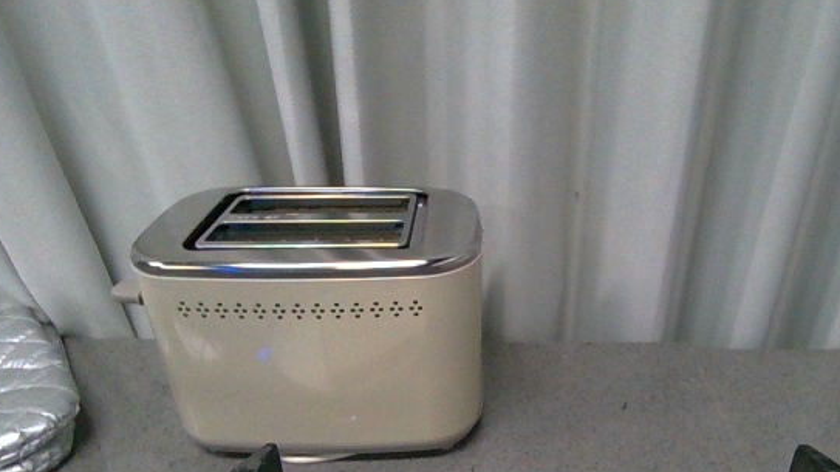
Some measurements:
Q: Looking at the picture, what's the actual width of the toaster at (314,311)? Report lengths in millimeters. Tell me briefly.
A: Looks like 234 mm.
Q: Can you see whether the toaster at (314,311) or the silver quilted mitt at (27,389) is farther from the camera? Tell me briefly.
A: The silver quilted mitt is further away.
